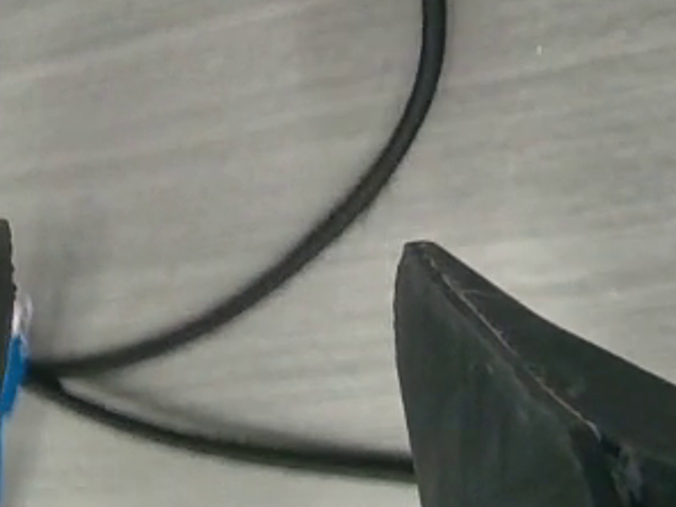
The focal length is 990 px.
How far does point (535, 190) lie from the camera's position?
266 millimetres

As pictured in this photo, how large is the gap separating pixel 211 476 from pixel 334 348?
0.197ft

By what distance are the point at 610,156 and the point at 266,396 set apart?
0.12 metres

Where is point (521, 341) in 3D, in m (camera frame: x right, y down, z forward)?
(0.018, 0.008, 0.103)

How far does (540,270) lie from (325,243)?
5.7cm

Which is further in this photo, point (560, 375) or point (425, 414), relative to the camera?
point (425, 414)

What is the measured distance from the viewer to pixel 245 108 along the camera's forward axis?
0.908 feet

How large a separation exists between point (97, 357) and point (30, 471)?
52 millimetres

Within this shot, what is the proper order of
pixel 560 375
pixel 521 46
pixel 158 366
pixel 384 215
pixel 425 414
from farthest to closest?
pixel 158 366
pixel 384 215
pixel 521 46
pixel 425 414
pixel 560 375

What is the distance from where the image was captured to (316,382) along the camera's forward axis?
0.969 ft

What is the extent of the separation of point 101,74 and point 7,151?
0.04 meters

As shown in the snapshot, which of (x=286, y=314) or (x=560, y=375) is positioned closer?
(x=560, y=375)

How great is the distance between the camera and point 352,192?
0.27 metres

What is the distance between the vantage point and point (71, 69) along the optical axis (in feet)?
0.94

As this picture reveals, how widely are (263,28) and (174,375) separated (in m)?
0.11

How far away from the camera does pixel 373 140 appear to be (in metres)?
0.27

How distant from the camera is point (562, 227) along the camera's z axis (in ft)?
0.88

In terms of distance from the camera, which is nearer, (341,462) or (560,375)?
(560,375)

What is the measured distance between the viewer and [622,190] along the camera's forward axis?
0.26 meters

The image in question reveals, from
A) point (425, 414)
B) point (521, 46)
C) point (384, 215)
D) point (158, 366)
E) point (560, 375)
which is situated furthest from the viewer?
point (158, 366)

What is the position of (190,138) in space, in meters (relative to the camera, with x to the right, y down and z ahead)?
(-0.043, -0.033, 0.283)

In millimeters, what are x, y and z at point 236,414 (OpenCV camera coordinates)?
(-31, 48, 304)

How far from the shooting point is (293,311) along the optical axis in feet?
0.95
